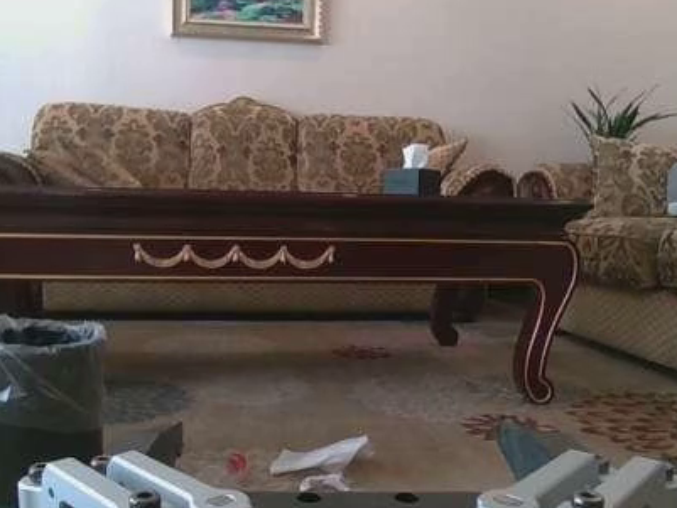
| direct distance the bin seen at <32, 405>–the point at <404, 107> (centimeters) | 301 |
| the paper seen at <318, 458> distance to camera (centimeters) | 115 |
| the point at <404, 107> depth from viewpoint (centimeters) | 366 |
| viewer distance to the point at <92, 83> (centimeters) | 339 |
